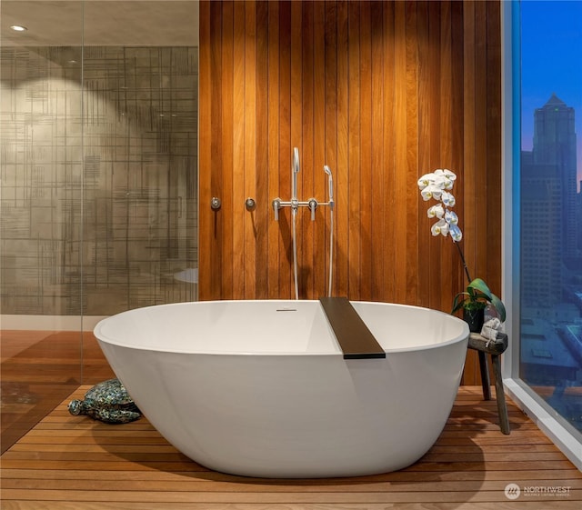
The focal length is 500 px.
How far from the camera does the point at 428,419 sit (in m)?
1.82

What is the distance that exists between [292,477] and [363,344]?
574mm

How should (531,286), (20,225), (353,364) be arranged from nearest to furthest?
(353,364) < (20,225) < (531,286)

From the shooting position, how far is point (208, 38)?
3.01 meters

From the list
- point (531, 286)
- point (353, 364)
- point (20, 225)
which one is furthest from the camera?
point (531, 286)

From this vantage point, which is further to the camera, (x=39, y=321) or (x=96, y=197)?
(x=96, y=197)

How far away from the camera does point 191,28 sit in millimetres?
3004

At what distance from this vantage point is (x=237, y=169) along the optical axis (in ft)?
9.94

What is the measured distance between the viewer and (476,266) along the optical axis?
2977mm

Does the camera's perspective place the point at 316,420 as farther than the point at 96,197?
No

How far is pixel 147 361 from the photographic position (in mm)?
1742

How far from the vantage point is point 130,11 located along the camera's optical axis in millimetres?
2941

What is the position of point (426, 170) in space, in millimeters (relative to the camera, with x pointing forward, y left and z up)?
(2990, -817, 508)

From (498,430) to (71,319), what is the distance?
229cm

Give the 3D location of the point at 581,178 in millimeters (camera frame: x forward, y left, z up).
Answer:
(2158, -1260, 331)

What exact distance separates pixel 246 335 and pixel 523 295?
157 cm

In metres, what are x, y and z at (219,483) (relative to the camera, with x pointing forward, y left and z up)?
(1.83, 0.26, -0.84)

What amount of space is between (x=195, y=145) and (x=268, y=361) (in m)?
1.78

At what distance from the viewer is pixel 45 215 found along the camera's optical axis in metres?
2.41

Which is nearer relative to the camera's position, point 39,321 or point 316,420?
point 316,420

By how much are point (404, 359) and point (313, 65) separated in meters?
2.03

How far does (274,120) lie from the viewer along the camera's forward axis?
302 centimetres

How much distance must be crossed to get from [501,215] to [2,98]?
263cm
